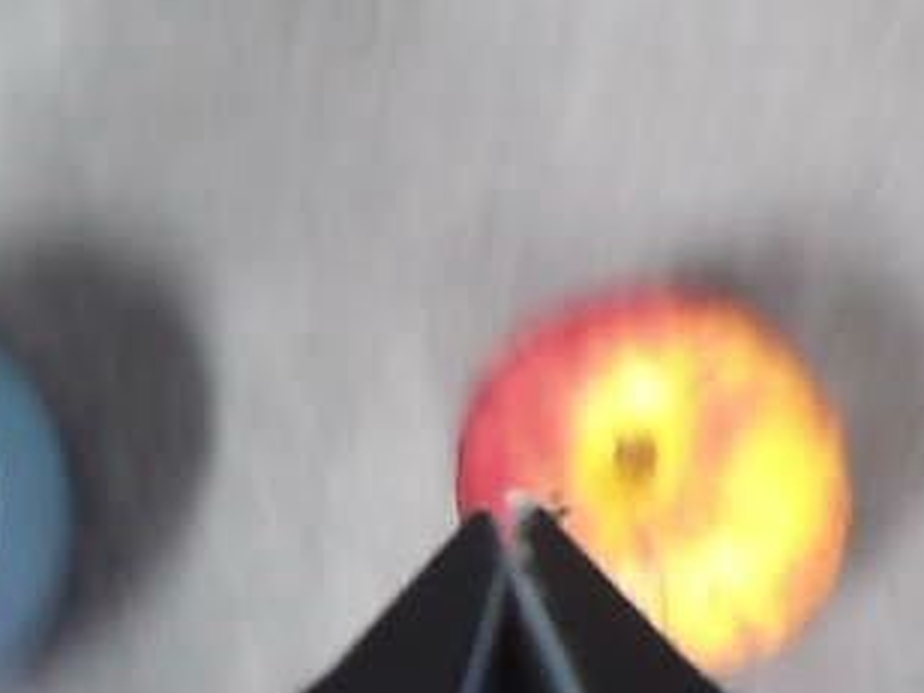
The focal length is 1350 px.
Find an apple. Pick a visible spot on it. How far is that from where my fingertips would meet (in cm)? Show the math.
Where the fingertips would meet: at (514, 541), depth: about 13.4 cm
Apple: at (655, 412), depth: about 24.7 cm
Ahead = object depth - fingertip depth = 24.7 - 13.4 = 11.3 cm
Right of the fingertips: about 2.6 cm
Down from the fingertips: about -0.2 cm
Total distance = sqrt(ahead^2 + right^2 + down^2) = sqrt(11.3^2 + 2.6^2 + (-0.2)^2) = 11.6 cm
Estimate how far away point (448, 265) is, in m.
0.34
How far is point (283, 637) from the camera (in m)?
0.34
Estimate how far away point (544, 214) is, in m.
0.33
